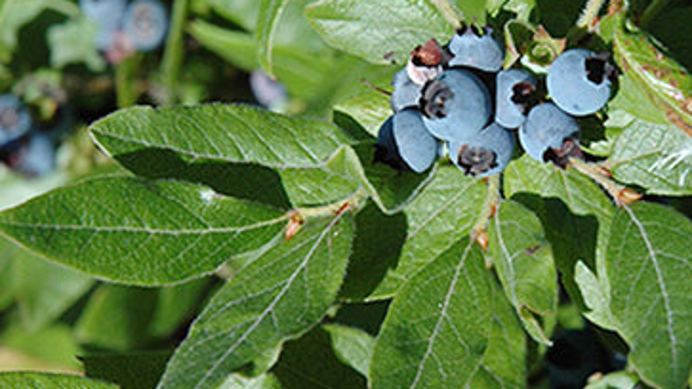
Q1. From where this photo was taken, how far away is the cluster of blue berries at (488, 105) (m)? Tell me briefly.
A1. Roughly 0.198 metres.

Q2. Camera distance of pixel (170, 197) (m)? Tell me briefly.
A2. 0.209 metres from the camera.

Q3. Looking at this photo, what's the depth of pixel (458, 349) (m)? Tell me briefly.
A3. The depth is 0.201 metres.

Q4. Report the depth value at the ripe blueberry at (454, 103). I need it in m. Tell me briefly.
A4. Depth: 0.194 metres.

